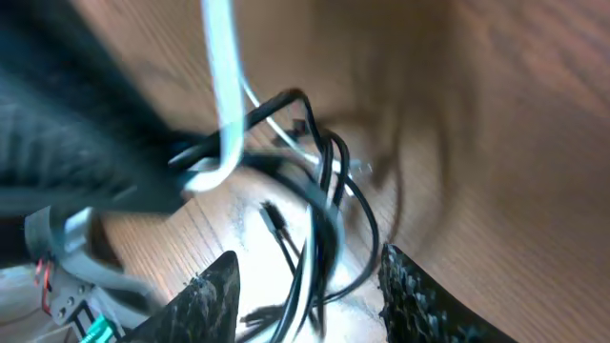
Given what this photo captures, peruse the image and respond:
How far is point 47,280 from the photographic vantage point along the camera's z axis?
12.59 inches

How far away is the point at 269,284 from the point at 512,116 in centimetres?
22.0

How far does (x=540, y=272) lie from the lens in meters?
0.190

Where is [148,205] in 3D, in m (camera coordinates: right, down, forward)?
(-0.047, 0.011, 0.095)

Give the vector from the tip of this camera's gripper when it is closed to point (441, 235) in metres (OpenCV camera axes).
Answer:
(0.097, 0.011, 0.118)

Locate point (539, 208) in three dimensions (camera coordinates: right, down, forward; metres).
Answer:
(0.149, 0.024, 0.193)

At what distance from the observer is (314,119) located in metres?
0.254

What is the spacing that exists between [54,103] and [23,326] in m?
0.383

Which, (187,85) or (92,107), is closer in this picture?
(92,107)

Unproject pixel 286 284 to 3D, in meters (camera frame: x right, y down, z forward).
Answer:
(-0.013, 0.094, 0.254)

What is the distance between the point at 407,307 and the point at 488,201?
165mm

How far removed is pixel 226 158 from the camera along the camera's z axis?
9.6 centimetres

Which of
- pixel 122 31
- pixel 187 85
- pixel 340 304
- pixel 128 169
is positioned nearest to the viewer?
pixel 128 169

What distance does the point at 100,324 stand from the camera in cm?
29.9

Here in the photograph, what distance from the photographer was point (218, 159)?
0.318 ft

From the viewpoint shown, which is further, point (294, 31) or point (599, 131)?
point (294, 31)

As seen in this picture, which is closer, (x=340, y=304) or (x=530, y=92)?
(x=530, y=92)

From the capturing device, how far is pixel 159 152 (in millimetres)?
90

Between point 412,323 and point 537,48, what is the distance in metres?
0.216

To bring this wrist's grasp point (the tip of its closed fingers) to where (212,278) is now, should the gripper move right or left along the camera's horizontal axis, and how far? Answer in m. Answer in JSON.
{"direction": "left", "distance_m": 0.023}

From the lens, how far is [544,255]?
190 millimetres

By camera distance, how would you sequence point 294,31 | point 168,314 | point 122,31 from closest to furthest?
1. point 168,314
2. point 294,31
3. point 122,31

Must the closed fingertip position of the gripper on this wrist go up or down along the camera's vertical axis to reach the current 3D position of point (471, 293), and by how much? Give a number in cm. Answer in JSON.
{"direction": "down", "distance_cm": 4.7}

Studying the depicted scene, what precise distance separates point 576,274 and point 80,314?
426 mm

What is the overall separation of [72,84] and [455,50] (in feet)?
0.748

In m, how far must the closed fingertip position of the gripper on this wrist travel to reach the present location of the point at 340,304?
0.160

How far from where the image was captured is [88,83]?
0.082m
